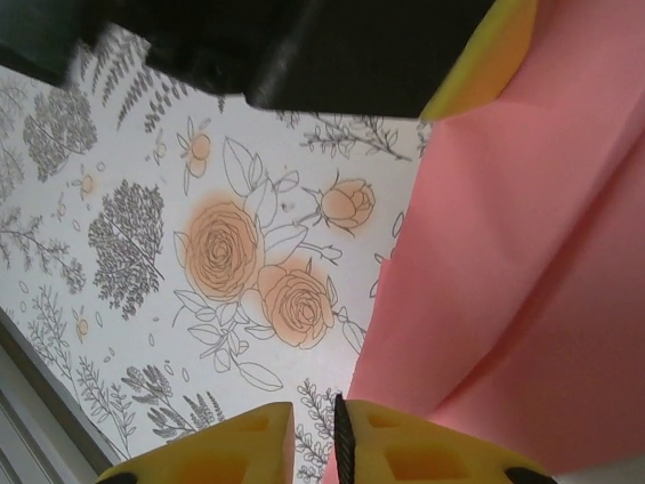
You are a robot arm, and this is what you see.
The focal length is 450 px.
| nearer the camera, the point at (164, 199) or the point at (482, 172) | The point at (482, 172) |
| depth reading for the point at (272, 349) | 6 inches |
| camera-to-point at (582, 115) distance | 4 inches |
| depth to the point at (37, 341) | 10 inches |
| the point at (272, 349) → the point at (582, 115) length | 5 inches |
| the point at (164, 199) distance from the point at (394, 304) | 4 inches |
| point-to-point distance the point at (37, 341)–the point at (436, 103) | 10 inches |
